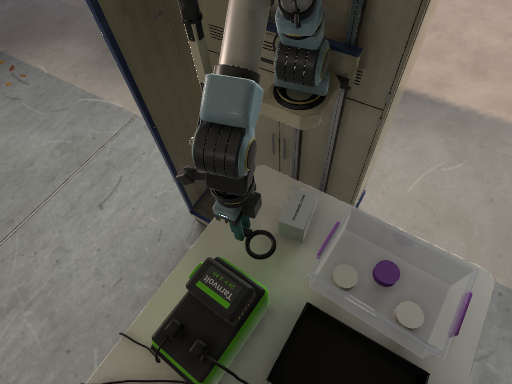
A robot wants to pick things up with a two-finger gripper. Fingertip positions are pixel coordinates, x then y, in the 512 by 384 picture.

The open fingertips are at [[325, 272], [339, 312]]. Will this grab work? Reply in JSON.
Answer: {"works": false, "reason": "slips"}

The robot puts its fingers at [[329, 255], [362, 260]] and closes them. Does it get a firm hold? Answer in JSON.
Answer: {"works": false, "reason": "misses"}

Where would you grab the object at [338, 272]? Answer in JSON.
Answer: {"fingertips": [[329, 270], [359, 287]]}

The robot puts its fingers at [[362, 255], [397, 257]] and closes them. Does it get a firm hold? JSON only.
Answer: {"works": false, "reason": "misses"}

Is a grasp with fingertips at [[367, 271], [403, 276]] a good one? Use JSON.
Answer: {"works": true}

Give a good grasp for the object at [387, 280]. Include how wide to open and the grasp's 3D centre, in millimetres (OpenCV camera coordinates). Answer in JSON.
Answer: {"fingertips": [[370, 263], [399, 287]], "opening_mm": 73, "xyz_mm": [280, 180, 712]}

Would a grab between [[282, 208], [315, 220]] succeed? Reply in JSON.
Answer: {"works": true}

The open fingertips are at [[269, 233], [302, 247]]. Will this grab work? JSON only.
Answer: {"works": false, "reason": "misses"}

